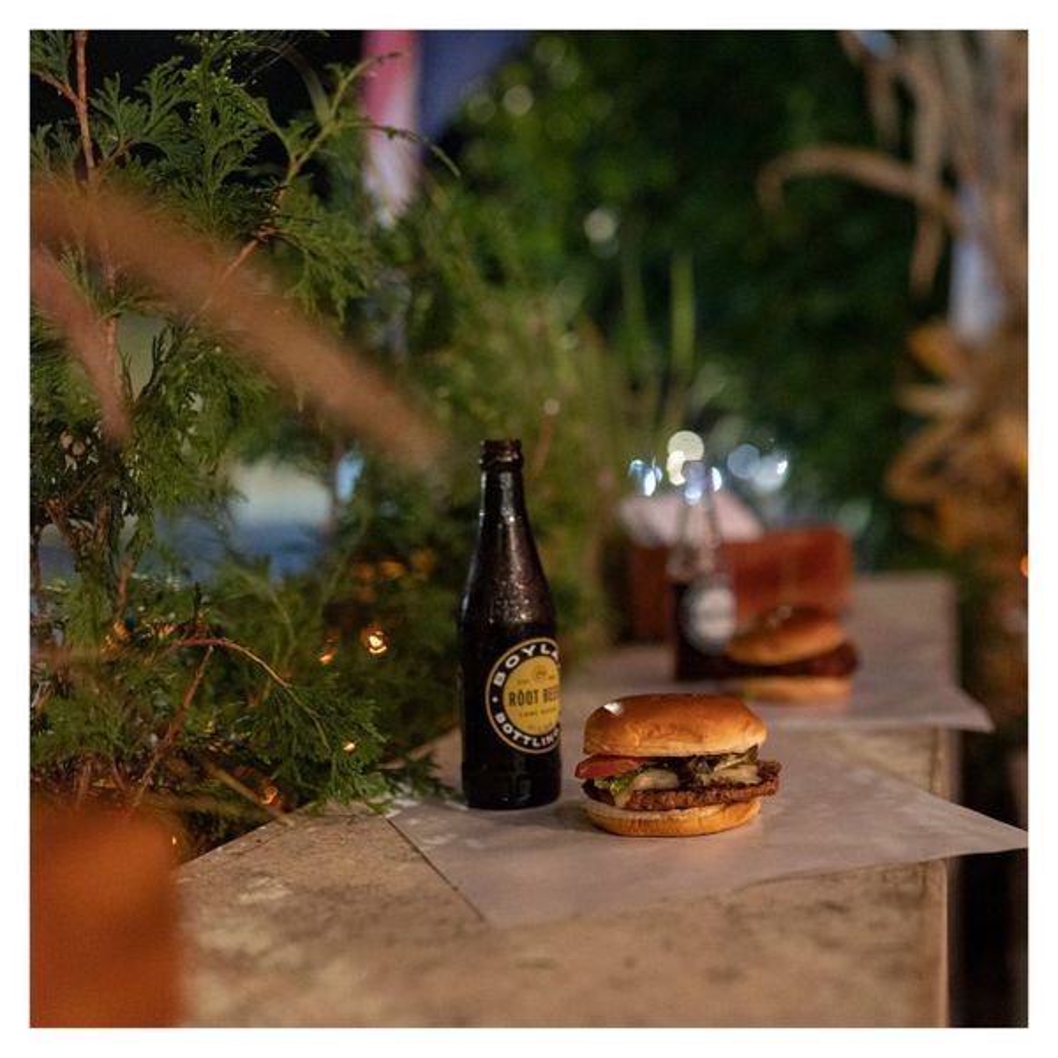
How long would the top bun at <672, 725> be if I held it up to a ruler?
0.11 m.
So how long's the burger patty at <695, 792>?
Best guess, 0.11 m.
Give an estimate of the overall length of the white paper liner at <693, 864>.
close to 0.35 m
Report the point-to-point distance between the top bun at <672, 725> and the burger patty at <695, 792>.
Just about 0.04 m.
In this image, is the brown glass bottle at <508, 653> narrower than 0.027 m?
No.
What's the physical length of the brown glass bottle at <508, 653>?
It's 0.23 m long.
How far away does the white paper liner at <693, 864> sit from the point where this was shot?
Roughly 1.24 m from the viewpoint.
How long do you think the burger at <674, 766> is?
Looks like 0.12 m.
